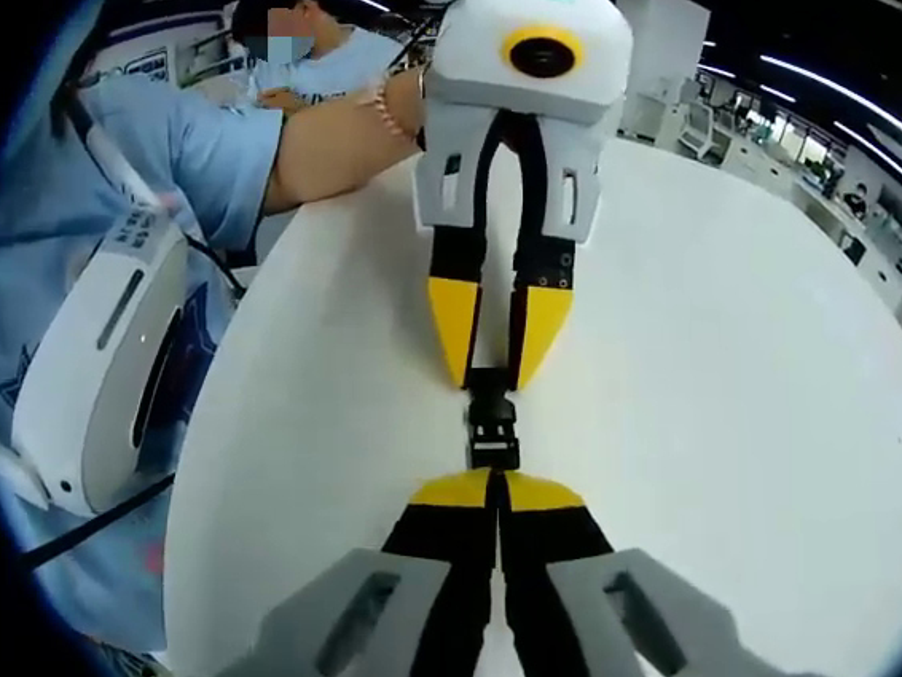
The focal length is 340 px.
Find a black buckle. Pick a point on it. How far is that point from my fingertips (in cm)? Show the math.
Where the fingertips would meet: pixel (525, 464), depth ≈ 12.8 cm
Black buckle: pixel (493, 445), depth ≈ 14.1 cm
Ahead = object depth - fingertip depth = 14.1 - 12.8 = 1.3 cm
Right of the fingertips ≈ -1.3 cm
Down from the fingertips ≈ -0.4 cm
Distance = sqrt(ahead^2 + right^2 + down^2) = sqrt(1.3^2 + (-1.3)^2 + (-0.4)^2) = 1.9 cm
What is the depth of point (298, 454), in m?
0.13
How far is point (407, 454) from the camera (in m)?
0.14
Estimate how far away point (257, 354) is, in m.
0.16
